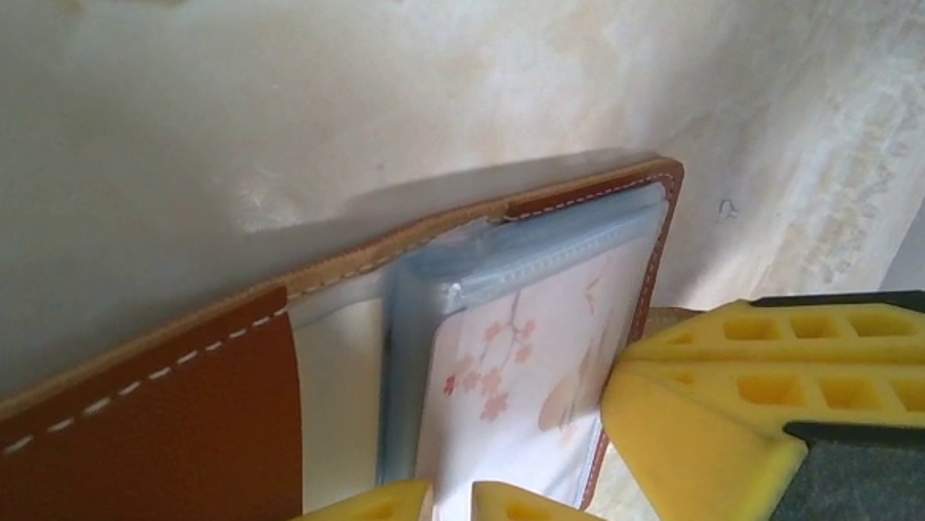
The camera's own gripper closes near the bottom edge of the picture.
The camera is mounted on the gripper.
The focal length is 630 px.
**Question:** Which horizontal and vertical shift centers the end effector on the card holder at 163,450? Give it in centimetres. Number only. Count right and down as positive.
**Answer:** (-3.0, -2.8)

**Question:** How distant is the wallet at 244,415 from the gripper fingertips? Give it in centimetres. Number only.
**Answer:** 3.8

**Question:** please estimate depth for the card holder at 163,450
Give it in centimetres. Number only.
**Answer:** 6.4

